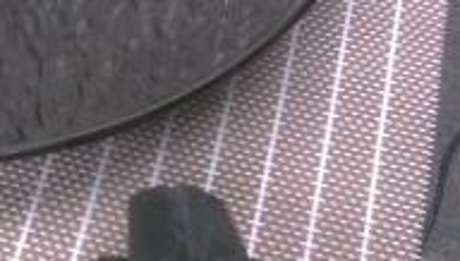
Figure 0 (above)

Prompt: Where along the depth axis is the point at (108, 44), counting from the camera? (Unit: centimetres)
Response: 11.7 cm

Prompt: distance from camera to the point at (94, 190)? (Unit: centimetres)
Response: 12.2 cm

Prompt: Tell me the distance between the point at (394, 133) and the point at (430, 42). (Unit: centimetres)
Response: 3.0 cm

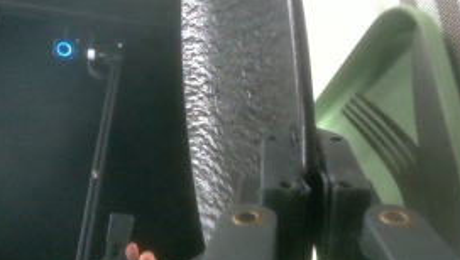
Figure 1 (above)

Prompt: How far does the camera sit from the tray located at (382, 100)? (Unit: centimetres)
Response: 19.0 cm

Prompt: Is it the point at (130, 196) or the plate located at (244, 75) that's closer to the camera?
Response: the plate located at (244, 75)

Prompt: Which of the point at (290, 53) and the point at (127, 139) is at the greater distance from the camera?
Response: the point at (127, 139)

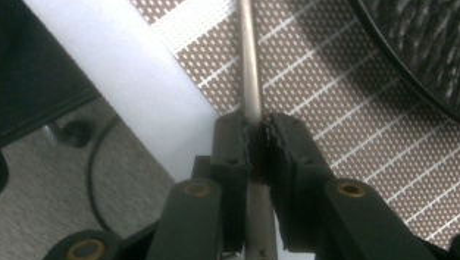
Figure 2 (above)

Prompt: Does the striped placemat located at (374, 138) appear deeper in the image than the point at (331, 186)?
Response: yes

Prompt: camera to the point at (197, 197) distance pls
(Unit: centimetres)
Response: 6.5 cm

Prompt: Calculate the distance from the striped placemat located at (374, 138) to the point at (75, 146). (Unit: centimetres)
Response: 71.7 cm

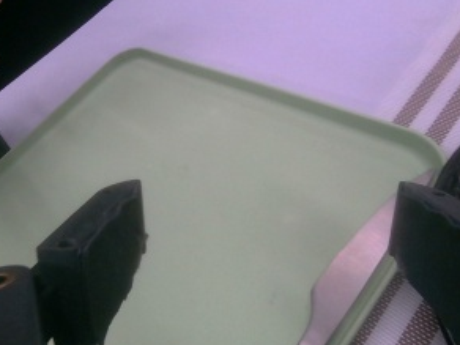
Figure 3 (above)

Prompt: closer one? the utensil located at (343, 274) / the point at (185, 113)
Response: the utensil located at (343, 274)

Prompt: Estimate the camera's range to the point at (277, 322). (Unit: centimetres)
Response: 18.2 cm

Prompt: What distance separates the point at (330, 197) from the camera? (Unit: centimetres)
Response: 21.0 cm

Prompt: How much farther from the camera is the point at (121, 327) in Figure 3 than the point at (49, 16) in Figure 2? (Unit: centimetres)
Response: 12.3 cm

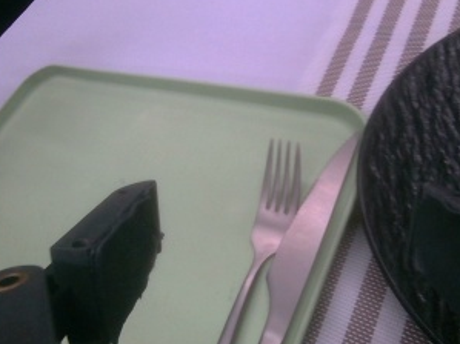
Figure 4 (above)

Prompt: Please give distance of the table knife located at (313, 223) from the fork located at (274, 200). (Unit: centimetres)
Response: 2.9 cm

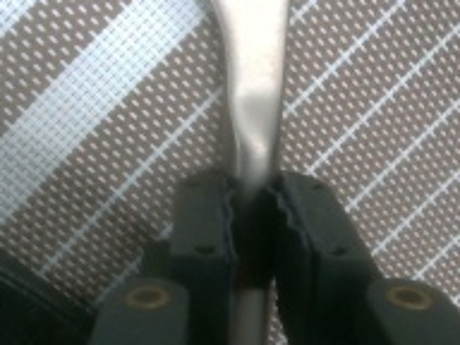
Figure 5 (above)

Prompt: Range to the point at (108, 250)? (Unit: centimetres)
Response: 10.5 cm

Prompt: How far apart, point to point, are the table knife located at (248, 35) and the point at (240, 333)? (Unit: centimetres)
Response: 5.3 cm

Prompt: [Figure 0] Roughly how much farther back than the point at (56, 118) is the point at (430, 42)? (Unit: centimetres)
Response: 5.3 cm

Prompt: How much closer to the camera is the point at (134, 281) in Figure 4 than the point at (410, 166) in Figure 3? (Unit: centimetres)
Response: 12.0 cm

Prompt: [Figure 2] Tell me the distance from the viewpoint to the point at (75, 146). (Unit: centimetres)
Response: 71.2 cm

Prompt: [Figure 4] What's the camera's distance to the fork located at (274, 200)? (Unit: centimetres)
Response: 19.4 cm

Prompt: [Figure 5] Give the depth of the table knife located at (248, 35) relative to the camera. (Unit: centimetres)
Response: 8.5 cm

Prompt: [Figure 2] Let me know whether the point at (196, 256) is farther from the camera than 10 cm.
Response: no

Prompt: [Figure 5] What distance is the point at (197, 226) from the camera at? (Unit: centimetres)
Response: 7.5 cm

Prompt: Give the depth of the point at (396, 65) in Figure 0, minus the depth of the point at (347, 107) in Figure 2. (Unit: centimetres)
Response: 3.9 cm

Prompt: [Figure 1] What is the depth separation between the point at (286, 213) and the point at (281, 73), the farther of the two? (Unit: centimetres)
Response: 5.2 cm

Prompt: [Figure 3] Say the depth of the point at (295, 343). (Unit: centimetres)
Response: 17.2 cm

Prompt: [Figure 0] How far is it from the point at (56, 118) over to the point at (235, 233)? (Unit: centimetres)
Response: 4.4 cm

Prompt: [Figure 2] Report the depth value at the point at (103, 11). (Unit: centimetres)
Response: 9.4 cm

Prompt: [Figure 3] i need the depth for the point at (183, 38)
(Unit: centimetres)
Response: 39.9 cm

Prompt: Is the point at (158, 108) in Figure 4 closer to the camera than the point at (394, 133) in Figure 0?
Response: no

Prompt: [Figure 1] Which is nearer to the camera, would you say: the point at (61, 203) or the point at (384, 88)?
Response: the point at (384, 88)

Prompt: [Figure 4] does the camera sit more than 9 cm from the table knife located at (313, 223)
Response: yes

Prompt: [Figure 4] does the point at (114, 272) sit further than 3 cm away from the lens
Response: yes

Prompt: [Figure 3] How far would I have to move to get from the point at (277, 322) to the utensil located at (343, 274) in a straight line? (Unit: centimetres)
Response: 4.3 cm

